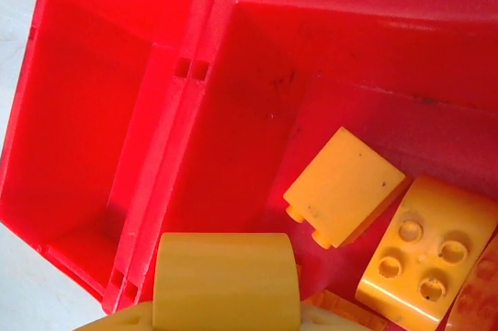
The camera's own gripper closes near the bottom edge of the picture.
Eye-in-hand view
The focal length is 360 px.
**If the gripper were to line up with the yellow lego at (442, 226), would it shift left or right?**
right

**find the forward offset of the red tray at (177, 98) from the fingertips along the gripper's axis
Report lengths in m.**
0.068

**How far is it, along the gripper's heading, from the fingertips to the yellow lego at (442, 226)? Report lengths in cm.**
4.8

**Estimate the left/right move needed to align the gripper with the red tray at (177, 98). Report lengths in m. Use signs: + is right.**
-0.018

